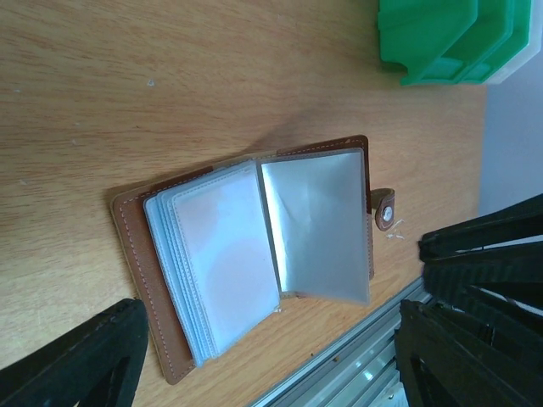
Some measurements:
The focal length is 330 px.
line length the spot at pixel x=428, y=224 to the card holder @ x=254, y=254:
0.331 m
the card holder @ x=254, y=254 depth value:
0.193 m
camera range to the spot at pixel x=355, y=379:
0.327 m
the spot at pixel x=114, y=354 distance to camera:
0.073 m
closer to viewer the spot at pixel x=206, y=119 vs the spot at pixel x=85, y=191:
The spot at pixel x=85, y=191
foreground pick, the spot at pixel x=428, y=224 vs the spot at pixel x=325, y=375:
The spot at pixel x=325, y=375
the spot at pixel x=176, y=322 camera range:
0.165 m
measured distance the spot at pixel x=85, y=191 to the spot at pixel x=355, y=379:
0.308 m
